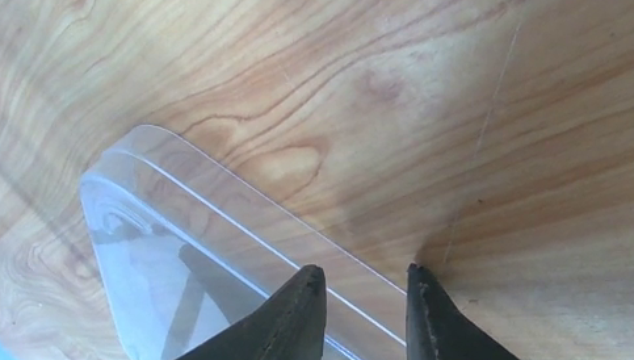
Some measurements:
### From where this photo was taken, how far away is pixel (532,189), in mm? Digits only.
108

### From where this photo was taken, how far away is pixel (64,298), in mm? Digits only.
403

### From where this photo was taken, how far away is pixel (42,248), in mm? Digits only.
354

### From where this photo was taken, how far away is pixel (454,216), in mm? Digits only.
126

### From where this photo was taken, how far away is pixel (295,8), in mm? Digits only.
119

### From where this photo was taken, how far away is pixel (499,46), in mm? Digits only.
95

### Depth to pixel (151,302), please. Give it in mm. Digits only.
270

### Quick check: how far is pixel (151,302) from pixel (499,46), in mm? Digits only.
221

